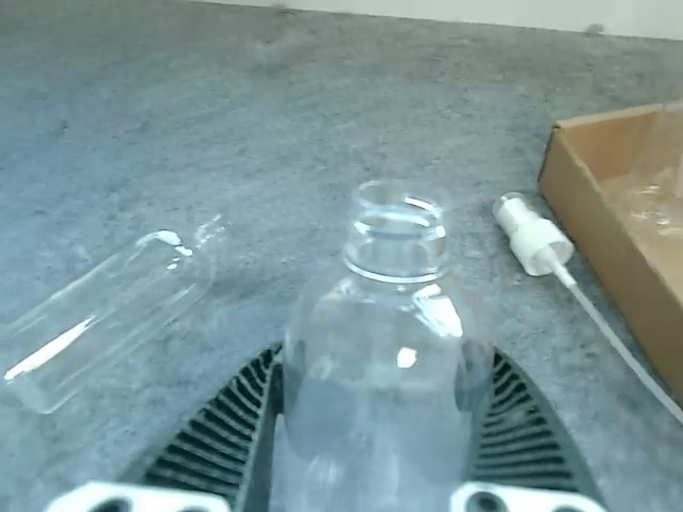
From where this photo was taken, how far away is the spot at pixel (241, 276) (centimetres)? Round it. 24 centimetres
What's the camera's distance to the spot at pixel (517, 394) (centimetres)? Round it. 10 centimetres
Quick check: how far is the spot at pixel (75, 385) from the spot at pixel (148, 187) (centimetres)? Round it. 13 centimetres
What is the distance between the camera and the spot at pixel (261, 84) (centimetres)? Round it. 36 centimetres
